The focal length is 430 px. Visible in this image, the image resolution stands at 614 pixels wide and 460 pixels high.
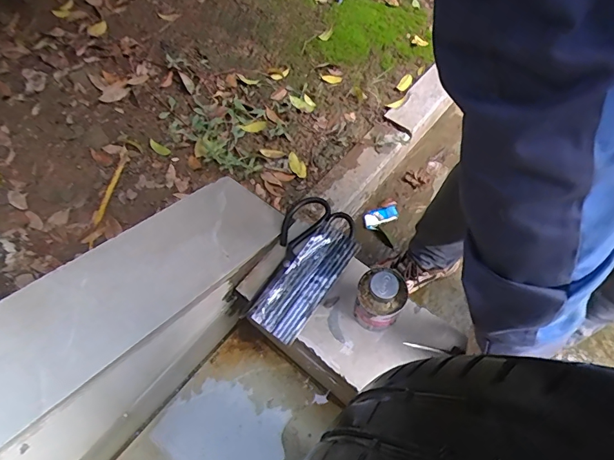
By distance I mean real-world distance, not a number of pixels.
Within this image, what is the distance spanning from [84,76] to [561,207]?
1049mm

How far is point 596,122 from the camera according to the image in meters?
0.268

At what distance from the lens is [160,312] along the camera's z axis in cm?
53.3

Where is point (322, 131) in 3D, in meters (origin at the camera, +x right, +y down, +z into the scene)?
(0.040, -0.262, 1.139)

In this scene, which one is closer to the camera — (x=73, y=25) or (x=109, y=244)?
(x=109, y=244)

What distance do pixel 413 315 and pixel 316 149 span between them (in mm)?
603

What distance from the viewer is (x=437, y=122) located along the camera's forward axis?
1.268 meters

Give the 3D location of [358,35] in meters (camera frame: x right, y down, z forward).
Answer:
(0.153, -0.583, 1.286)

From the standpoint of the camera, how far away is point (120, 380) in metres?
0.520

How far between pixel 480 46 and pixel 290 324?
44.7 centimetres

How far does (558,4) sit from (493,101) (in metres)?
0.080

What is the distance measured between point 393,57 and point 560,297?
1.076 meters

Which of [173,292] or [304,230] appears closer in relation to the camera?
[173,292]

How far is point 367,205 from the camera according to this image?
1.125m

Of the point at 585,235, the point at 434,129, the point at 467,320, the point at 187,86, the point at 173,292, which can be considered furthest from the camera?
the point at 434,129

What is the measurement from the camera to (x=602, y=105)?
262 millimetres

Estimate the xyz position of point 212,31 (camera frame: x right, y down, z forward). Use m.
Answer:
(-0.272, -0.573, 1.239)

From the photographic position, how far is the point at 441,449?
0.222 metres

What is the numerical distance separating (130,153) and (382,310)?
729 millimetres

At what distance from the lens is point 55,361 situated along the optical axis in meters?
0.469

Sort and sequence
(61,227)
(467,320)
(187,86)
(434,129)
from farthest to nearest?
(434,129) → (187,86) → (467,320) → (61,227)

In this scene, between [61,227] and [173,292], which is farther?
[61,227]

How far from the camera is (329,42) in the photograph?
1262 millimetres
